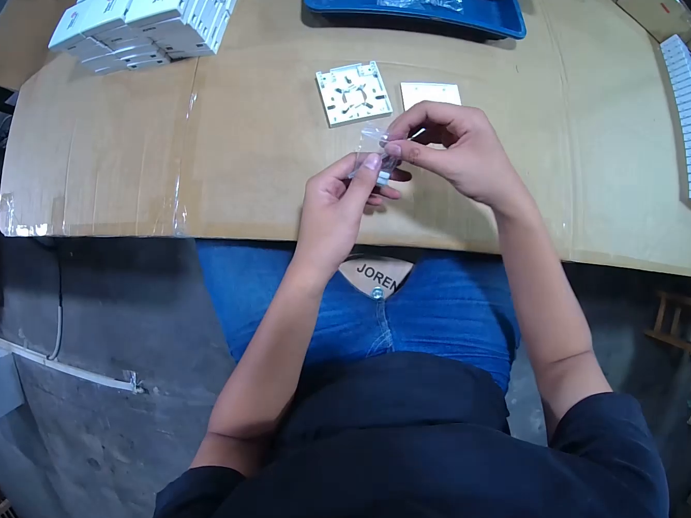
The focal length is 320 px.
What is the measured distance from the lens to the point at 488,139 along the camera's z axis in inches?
9.88

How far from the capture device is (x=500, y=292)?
17.50 inches

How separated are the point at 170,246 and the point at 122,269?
0.961 feet

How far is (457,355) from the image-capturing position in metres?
0.41

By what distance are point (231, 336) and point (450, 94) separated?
19.33 inches

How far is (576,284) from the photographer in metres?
0.94

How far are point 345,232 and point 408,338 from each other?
0.646ft

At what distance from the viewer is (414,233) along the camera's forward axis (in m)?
0.42

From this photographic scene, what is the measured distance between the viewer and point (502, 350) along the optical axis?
0.43 metres

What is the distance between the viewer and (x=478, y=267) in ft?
1.54

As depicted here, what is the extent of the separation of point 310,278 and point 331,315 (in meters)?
0.15

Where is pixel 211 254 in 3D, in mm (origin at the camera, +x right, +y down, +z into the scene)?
(-213, -8, 477)

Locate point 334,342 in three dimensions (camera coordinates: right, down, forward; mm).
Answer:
(-15, 114, 423)

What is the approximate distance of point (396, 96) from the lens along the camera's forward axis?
40.6 cm

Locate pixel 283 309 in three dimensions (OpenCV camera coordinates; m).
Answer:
(-0.064, 0.052, 0.325)

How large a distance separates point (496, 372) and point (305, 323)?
11.72 inches

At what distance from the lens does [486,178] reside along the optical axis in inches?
10.49

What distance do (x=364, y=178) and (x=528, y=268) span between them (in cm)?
21.3
